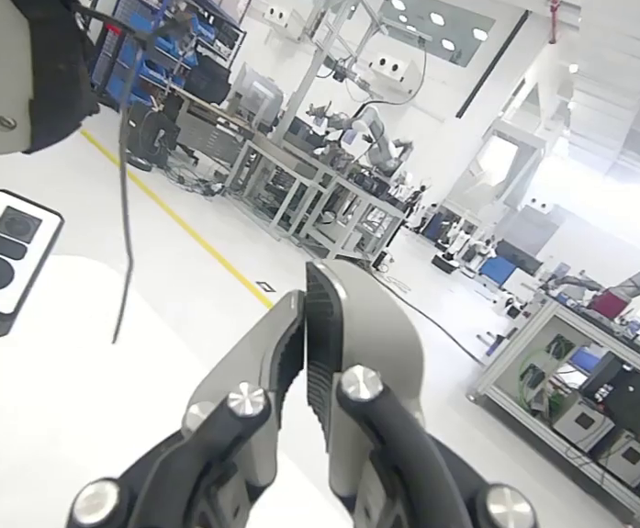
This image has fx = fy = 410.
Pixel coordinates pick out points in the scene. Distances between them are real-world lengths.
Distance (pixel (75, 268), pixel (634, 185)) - 7.30 metres.
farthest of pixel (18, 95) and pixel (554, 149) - Pixel (554, 149).
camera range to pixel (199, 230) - 3.04 metres.
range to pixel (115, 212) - 2.50 metres.
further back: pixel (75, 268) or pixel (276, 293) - Pixel (276, 293).
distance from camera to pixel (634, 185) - 6.01 metres.
